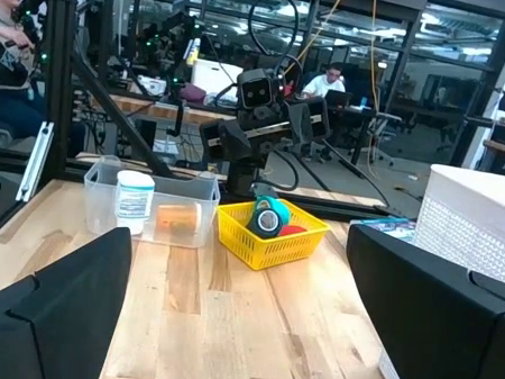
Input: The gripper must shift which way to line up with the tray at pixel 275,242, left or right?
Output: Right!
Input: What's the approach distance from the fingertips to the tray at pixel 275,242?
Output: 13.6 inches more.
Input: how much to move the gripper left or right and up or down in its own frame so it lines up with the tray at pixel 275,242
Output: You'd move 2.8 inches to the right and 7.6 inches down.
